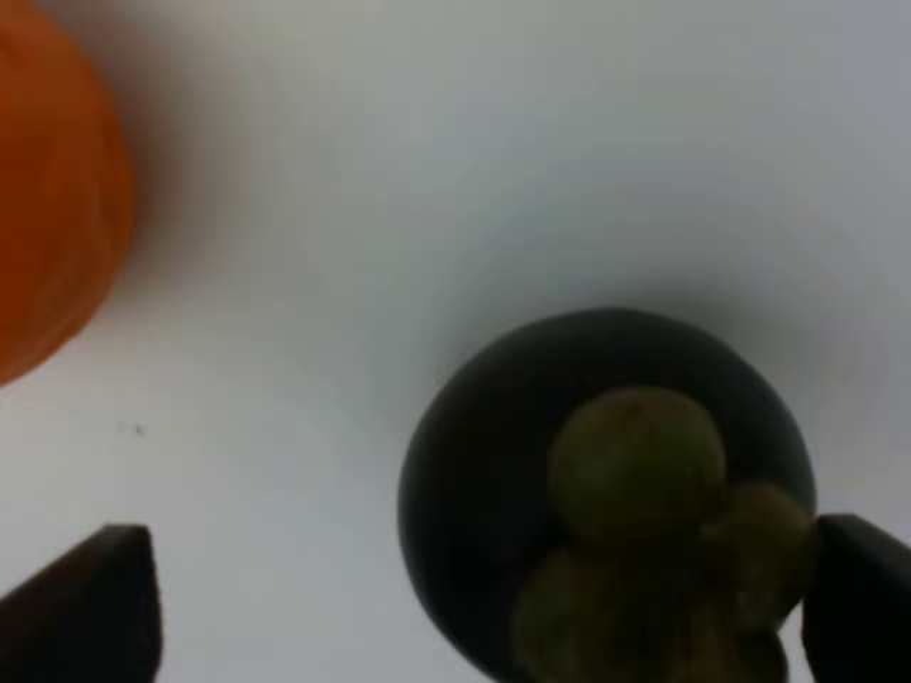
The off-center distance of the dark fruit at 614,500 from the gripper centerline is 18 mm right.
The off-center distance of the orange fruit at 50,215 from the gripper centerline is 56 mm left.
